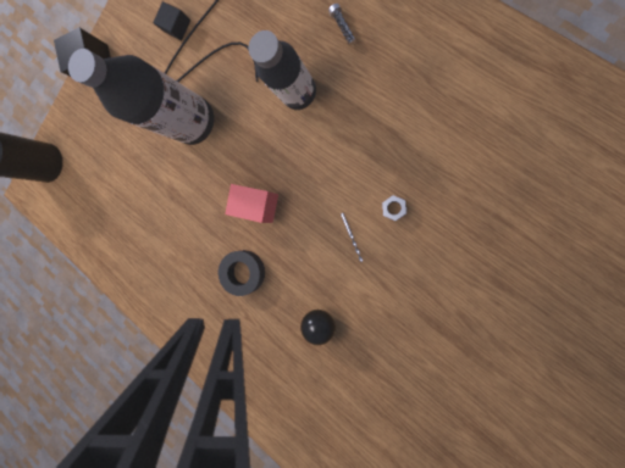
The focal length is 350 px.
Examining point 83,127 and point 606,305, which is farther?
point 83,127

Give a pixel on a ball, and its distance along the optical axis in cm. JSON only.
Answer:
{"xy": [317, 327], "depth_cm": 40.1}

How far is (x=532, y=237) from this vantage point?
37.9 centimetres

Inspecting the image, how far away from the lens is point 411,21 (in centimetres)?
40.5

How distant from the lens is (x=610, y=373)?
1.194 feet

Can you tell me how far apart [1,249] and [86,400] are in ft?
2.295

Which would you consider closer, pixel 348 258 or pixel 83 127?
pixel 348 258

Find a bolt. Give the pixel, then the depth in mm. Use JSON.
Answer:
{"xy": [342, 23], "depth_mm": 414}

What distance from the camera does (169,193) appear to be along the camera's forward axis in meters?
0.494

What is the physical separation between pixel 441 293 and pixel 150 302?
40.2 centimetres

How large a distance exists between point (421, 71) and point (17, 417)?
189.6 centimetres

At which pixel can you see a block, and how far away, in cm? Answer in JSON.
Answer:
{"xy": [252, 204], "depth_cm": 42.1}

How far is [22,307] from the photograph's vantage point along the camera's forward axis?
4.515ft

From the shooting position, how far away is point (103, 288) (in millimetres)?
528

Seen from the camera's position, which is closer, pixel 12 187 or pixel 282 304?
pixel 282 304

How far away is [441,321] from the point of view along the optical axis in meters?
0.405

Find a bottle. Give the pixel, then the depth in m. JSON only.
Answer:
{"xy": [282, 70], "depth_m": 0.350}

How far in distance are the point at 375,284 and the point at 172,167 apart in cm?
32.4

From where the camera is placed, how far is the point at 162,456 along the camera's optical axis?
48.26 inches

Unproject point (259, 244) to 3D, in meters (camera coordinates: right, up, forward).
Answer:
(-0.071, -0.014, 0.461)

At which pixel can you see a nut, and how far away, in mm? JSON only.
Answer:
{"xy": [394, 200], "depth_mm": 402}

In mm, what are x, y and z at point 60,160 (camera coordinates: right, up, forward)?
(-391, 115, 537)
